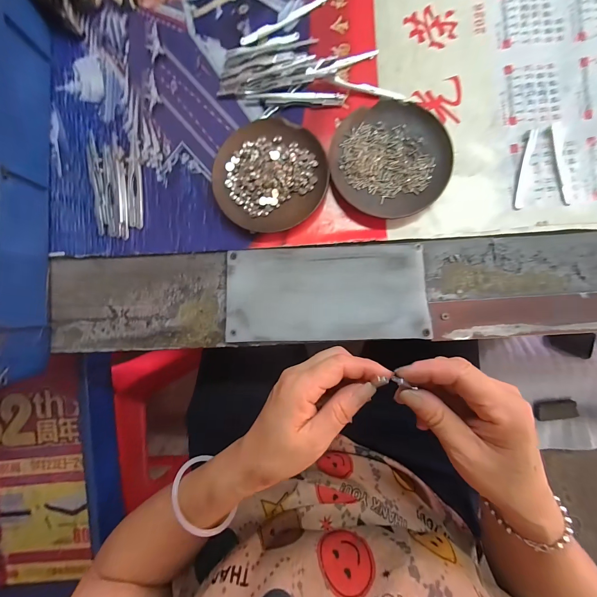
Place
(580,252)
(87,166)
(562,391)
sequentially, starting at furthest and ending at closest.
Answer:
(562,391)
(87,166)
(580,252)

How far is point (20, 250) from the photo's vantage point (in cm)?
28.0

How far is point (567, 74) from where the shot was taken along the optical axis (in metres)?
0.290

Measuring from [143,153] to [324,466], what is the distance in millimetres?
412

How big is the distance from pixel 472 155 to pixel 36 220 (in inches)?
17.90

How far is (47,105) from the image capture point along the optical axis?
12.70 inches

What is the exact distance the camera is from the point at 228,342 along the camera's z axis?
29.4cm

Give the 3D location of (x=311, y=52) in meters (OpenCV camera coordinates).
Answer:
(0.014, -0.260, 0.304)

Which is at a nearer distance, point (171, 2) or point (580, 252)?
point (580, 252)

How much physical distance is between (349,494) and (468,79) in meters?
0.457

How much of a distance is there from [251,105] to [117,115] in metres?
0.155

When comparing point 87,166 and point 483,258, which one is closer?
point 483,258

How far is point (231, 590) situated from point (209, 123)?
16.54 inches

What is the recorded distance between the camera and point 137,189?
1.034 ft

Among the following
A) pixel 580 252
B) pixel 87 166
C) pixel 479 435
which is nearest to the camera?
pixel 479 435

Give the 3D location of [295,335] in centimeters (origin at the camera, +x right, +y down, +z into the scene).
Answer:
(-0.3, 3.7, 28.6)

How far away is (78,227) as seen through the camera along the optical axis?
12.66 inches

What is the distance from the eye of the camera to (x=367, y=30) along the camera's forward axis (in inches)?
12.11

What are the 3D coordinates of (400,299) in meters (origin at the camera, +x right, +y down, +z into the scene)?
(0.100, 0.001, 0.280)

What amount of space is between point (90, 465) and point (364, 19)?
0.663m

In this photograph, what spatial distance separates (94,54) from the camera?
1.082ft

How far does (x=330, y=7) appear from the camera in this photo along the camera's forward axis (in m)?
0.310

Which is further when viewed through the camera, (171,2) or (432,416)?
(171,2)
